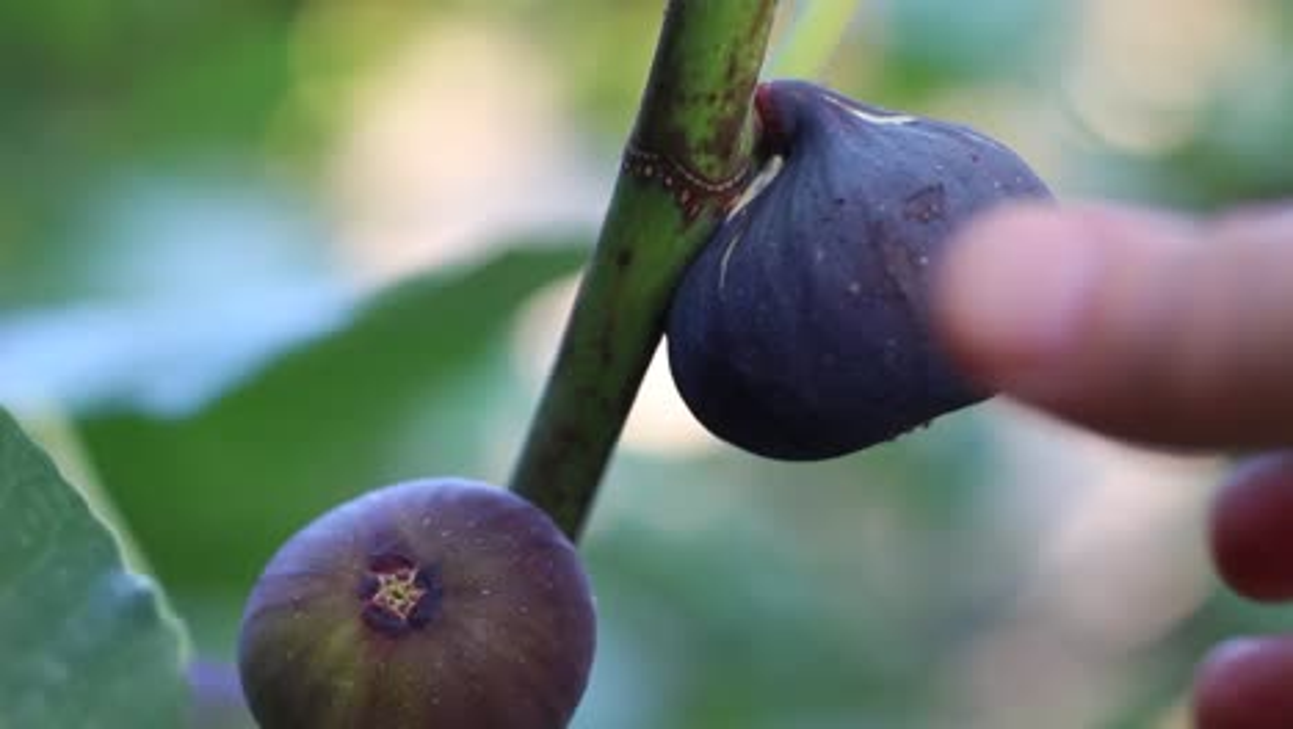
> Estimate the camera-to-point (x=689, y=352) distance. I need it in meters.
0.348 m
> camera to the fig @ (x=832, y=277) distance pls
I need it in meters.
0.340 m
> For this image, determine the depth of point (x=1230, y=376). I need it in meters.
0.264 m
